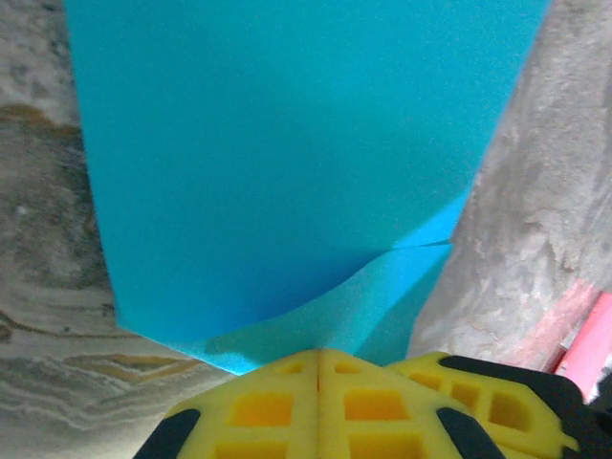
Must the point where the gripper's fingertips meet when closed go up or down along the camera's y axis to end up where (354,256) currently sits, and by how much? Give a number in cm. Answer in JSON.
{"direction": "up", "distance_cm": 2.8}

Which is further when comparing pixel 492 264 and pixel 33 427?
pixel 492 264

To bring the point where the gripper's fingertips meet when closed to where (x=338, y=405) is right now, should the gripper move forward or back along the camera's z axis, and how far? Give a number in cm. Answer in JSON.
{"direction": "back", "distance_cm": 2.9}

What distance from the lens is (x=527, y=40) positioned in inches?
4.00

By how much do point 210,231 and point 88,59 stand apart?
33 millimetres

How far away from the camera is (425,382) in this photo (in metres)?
0.117

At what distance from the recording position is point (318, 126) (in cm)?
7.4

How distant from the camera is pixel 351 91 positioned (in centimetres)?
7.5

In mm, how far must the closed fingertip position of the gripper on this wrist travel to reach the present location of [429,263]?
52

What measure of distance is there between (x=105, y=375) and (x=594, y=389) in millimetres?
393

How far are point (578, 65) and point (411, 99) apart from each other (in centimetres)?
8.6

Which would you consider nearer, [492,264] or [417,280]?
[417,280]

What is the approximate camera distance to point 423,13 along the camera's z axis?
0.077 meters

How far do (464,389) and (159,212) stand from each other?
99 mm

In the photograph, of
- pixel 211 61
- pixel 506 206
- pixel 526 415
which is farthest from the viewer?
pixel 506 206

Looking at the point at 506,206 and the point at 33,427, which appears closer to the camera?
the point at 33,427

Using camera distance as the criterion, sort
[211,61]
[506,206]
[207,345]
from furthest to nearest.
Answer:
[506,206] → [207,345] → [211,61]

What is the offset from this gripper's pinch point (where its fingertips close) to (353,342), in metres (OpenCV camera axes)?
(0.011, -0.003, 0.015)

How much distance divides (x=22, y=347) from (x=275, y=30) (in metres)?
0.066

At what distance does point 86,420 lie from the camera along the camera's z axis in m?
0.073

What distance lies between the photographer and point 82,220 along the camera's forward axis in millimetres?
57

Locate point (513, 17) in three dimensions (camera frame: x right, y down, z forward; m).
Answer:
(0.051, -0.054, 0.094)

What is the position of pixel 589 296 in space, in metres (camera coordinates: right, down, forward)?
(0.237, 0.057, 0.315)

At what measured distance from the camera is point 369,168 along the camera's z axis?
8.6 centimetres

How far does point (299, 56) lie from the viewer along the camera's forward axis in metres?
0.066

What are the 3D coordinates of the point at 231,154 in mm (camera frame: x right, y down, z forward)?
(-14, -13, 65)

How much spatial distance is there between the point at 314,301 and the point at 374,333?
32 mm
